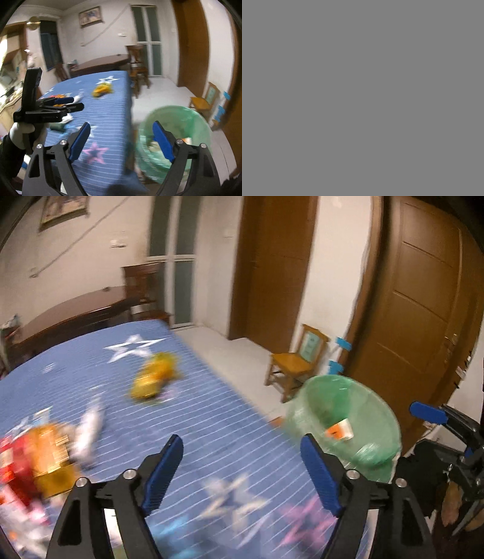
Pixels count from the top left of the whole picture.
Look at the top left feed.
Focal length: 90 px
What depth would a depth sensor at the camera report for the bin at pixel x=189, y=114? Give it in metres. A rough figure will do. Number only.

0.3

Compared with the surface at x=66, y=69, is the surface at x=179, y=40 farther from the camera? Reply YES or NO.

NO

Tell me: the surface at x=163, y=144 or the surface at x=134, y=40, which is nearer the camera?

surface at x=163, y=144

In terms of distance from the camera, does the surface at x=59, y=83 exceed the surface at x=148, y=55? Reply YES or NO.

NO

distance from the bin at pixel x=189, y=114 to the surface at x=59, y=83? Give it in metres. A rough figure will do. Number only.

1.1

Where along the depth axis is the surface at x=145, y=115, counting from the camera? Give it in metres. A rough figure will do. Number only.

1.3

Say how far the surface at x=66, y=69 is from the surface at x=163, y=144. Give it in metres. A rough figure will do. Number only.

2.8

